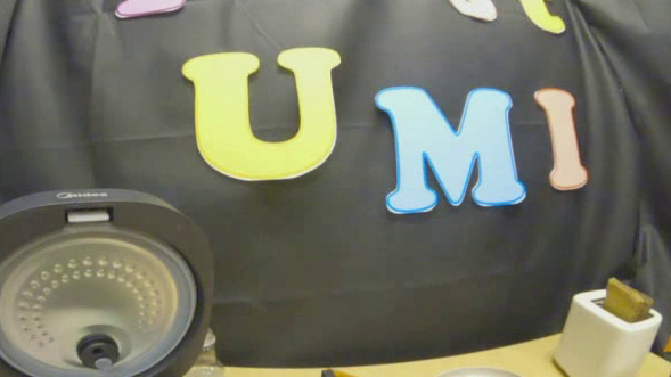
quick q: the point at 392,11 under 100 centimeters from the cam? Yep.
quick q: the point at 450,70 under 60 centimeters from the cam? Nope.
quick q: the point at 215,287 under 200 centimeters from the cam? Yep.
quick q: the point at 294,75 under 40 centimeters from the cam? Nope.
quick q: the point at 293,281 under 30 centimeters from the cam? Nope.
